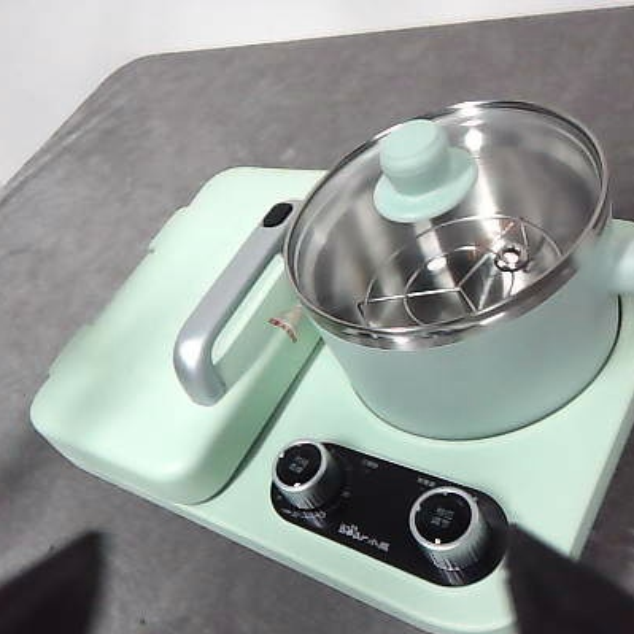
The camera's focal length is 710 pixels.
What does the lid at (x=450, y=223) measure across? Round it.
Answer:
10 centimeters wide.
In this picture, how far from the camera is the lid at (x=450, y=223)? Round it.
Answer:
Approximately 33 centimeters.
